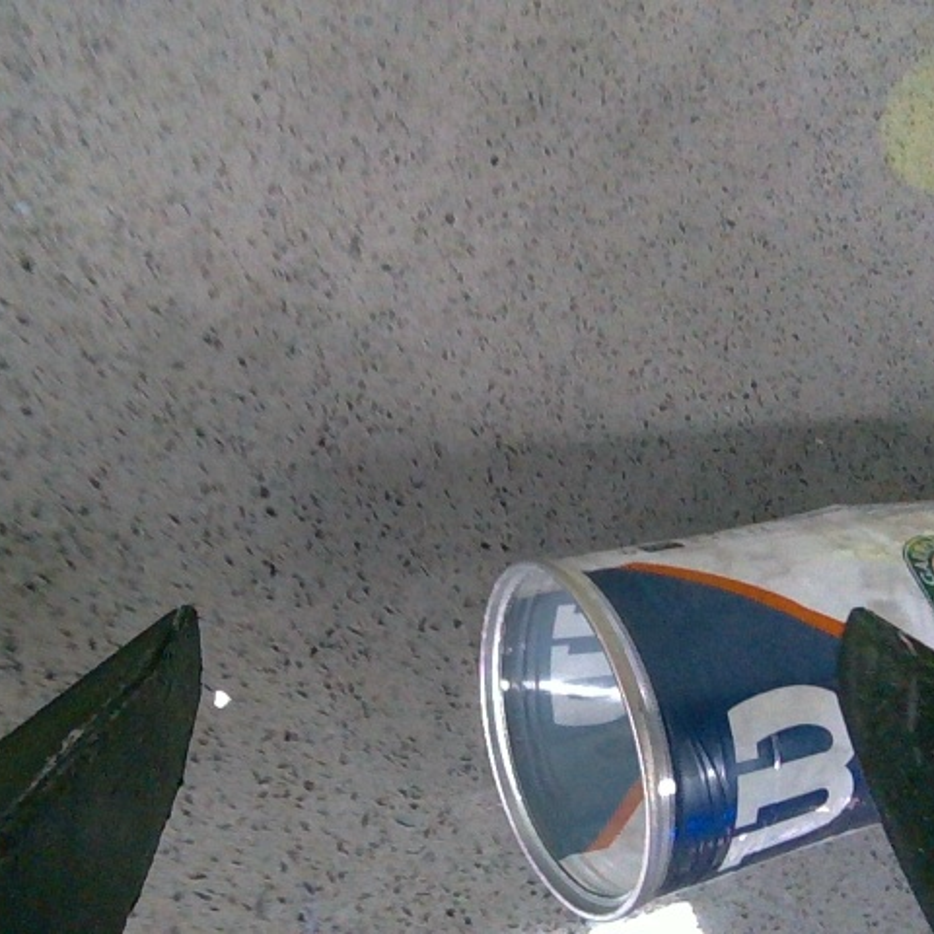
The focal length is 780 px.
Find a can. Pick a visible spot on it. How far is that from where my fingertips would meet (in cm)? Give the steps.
Where the fingertips would meet: pixel (509, 642), depth ≈ 10.2 cm
Can: pixel (668, 740), depth ≈ 13.6 cm
Forward = object depth − fingertip depth = 13.6 − 10.2 = 3.4 cm
Right of the fingertips ≈ 3.1 cm
Down from the fingertips ≈ 2.5 cm
Total distance = √(forward² + right² + down²) = √(3.4² + 3.1² + 2.5²) = 5.2 cm
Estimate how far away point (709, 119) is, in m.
0.272
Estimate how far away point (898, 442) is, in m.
0.272
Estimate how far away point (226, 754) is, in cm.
18.1
